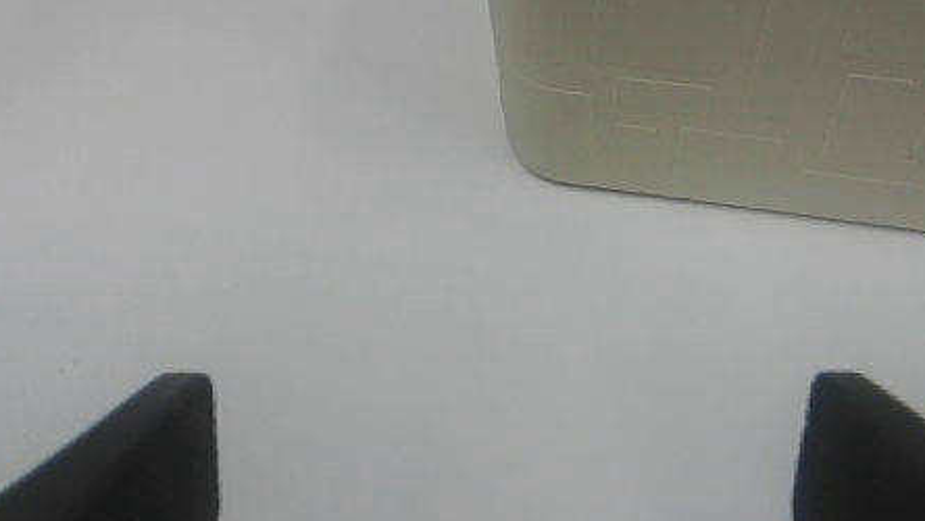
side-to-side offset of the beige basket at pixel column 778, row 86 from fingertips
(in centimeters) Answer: 10.2 to the right
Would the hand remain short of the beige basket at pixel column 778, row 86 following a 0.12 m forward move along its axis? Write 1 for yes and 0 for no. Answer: 1
